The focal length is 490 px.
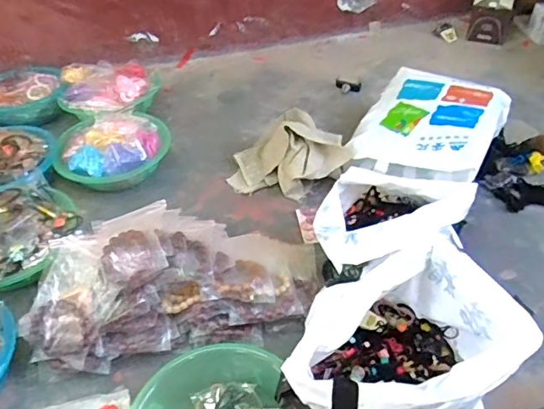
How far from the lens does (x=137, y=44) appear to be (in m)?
1.412

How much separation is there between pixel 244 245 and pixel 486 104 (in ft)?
1.928

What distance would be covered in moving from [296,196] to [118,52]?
745 mm

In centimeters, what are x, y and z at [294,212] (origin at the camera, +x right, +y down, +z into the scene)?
(4.6, 1.7, 98.0)

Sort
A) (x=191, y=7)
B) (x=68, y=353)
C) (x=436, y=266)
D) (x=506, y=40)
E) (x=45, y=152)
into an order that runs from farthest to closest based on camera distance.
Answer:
(x=506, y=40)
(x=191, y=7)
(x=45, y=152)
(x=68, y=353)
(x=436, y=266)

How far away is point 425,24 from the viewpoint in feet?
5.386

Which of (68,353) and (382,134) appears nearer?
(68,353)

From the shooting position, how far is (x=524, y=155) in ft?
3.530

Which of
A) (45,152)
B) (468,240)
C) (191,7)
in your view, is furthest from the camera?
(191,7)

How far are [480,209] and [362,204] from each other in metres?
0.273

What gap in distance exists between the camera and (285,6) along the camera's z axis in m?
1.501

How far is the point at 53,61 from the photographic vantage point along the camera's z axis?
1.363 m

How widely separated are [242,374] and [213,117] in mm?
711

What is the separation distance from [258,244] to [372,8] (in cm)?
107.8

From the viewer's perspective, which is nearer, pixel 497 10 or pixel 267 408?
pixel 267 408

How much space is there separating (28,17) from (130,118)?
481 millimetres

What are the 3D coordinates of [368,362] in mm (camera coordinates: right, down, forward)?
(135, 222, 688)

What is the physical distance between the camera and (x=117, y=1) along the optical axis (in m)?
1.337

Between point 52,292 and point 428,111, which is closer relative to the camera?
point 52,292

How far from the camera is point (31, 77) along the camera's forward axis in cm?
127.1

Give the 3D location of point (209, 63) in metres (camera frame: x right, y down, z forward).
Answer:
(-0.188, -0.423, 1.487)

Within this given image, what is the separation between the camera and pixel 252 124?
3.978 feet

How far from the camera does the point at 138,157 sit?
0.998 meters
